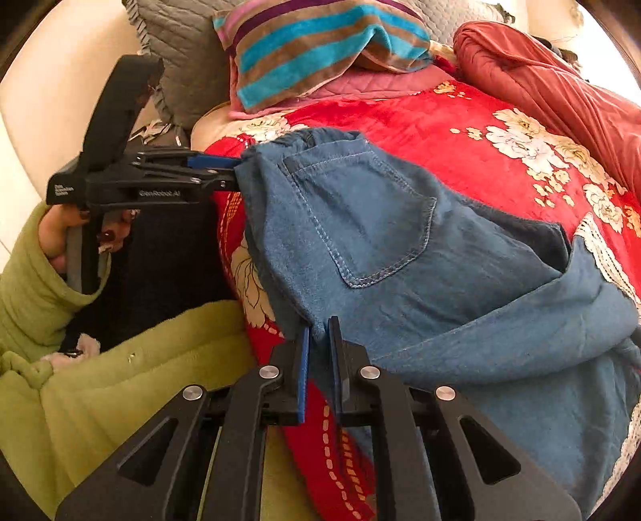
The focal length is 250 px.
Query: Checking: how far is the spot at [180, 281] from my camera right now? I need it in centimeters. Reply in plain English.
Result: The range from the camera to the spot at [180, 281] is 21.2 centimeters.
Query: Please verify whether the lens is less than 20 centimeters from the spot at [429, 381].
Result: yes
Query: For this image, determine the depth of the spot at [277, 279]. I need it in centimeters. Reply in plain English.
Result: The spot at [277, 279] appears at a camera distance of 12.8 centimeters.
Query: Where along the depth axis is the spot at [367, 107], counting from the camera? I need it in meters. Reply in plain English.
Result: Seen from the camera, the spot at [367, 107] lies at a depth of 0.376 meters.
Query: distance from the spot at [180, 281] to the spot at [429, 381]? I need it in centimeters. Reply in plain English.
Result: Measured in 3D, the distance from the spot at [180, 281] to the spot at [429, 381] is 22.2 centimeters.
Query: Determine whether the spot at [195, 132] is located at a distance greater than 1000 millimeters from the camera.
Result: no
